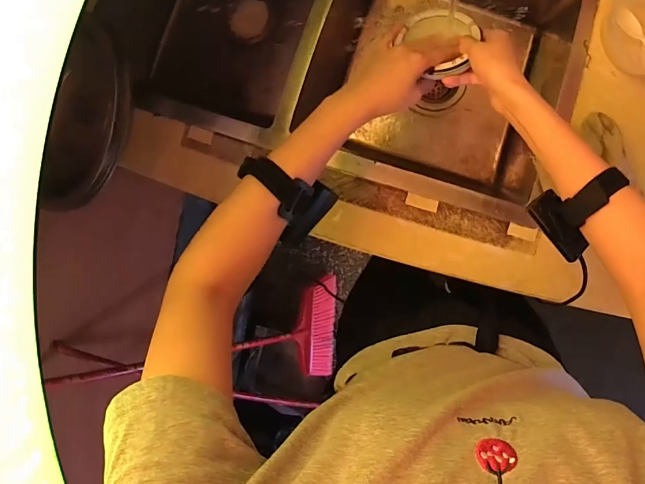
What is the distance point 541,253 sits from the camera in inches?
18.91

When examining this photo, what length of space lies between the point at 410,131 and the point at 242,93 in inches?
11.85

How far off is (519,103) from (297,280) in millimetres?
1283

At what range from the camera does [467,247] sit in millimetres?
507

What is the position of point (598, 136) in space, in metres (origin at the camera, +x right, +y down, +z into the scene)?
(0.314, -0.118, 0.397)

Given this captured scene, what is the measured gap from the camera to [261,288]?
1590 mm

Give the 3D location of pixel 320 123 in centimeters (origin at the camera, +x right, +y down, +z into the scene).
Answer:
(-0.4, -10.2, 35.8)

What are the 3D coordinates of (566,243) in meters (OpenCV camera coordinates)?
(0.218, 0.006, 0.335)

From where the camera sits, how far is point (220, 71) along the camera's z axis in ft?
2.359

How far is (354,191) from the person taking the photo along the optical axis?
52.0 cm

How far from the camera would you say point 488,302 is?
1.502 feet

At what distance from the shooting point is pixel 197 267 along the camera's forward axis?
0.320m

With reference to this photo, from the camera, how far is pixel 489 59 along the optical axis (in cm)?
33.7

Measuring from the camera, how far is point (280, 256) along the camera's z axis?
1533 mm
